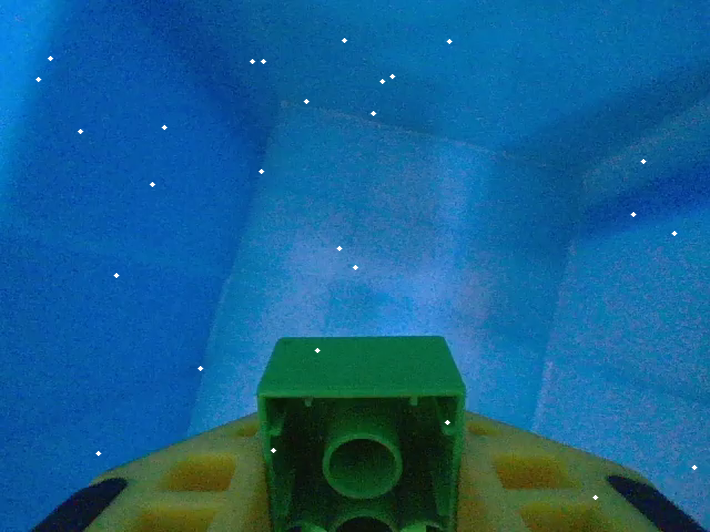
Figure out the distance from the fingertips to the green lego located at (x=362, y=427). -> The straight-line distance between the gripper tips and the green lego located at (x=362, y=427) is 2.5 cm.
